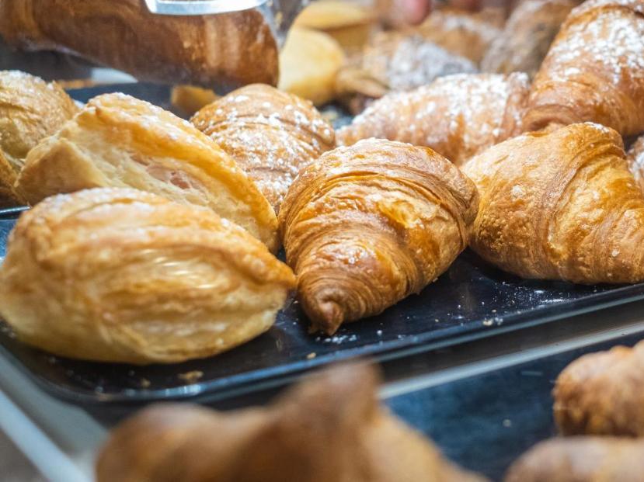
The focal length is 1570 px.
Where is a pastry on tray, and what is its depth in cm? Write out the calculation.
Position in the image: (145, 163)
Endpoints: (43, 139), (269, 202)
Apparent size = √((269 - 43)² + (202 - 139)²) = 235 px
Real size ≈ 10.0 cm
Depth = focal length · real size / apparent size = 1570 · 10.0 / 235 = 66.8 cm
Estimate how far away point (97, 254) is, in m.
0.595
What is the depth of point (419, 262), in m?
0.699
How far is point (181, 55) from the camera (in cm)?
88.2
